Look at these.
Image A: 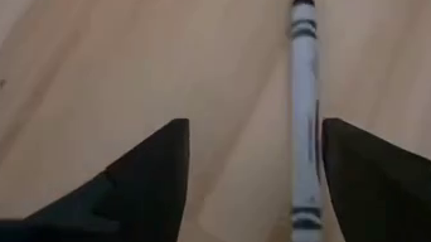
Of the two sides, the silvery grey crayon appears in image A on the right.
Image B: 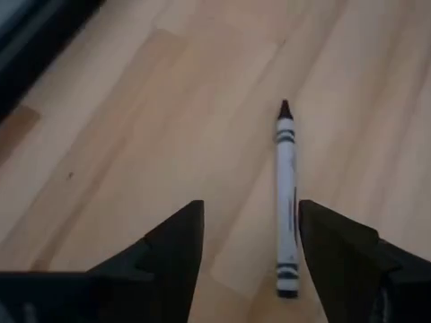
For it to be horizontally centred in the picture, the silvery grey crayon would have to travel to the left.
